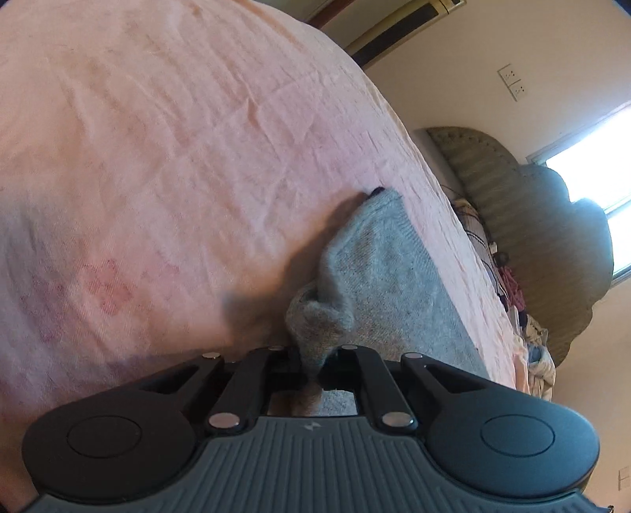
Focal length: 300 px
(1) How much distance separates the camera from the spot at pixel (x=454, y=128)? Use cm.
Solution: Roughly 116 cm from the viewpoint.
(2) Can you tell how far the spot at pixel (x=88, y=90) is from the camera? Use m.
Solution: About 0.10 m from the camera.
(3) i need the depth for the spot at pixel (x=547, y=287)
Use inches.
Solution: It's about 54 in away.
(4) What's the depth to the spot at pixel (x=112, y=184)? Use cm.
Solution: The depth is 10 cm.
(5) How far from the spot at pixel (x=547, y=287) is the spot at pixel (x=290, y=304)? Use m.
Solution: About 1.91 m, straight-line.
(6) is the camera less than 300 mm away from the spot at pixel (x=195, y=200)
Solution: Yes
